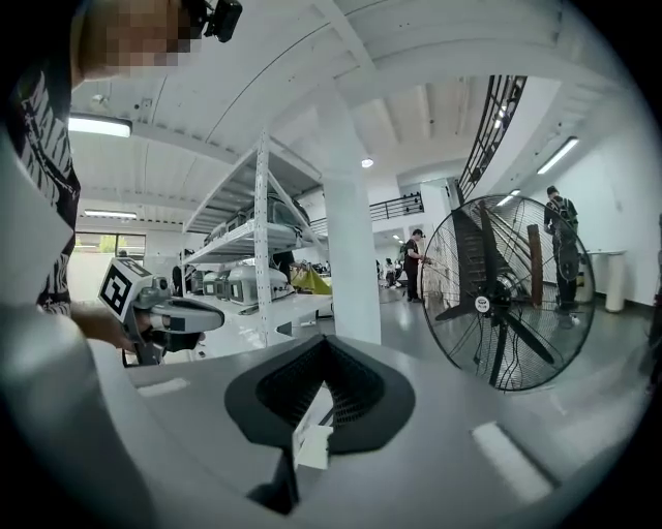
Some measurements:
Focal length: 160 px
Input: What's the depth to the spot at <235, 238>?
Output: 68.4 cm
Input: What's the depth to the spot at <246, 199>?
Output: 115.1 cm
Input: What's the depth to the spot at <364, 254>?
Output: 86.1 cm
Input: What's the depth to the spot at <244, 186>?
Output: 95.6 cm
Input: What's the depth to the spot at <249, 131>?
Output: 140.1 cm
Input: What's the depth to the spot at <211, 224>?
Output: 152.7 cm
Input: What's the camera depth reading for the spot at <415, 168>?
Output: 524.7 cm
Input: what is distance between the spot at <249, 131> and the spot at <211, 224>
Output: 118.3 cm
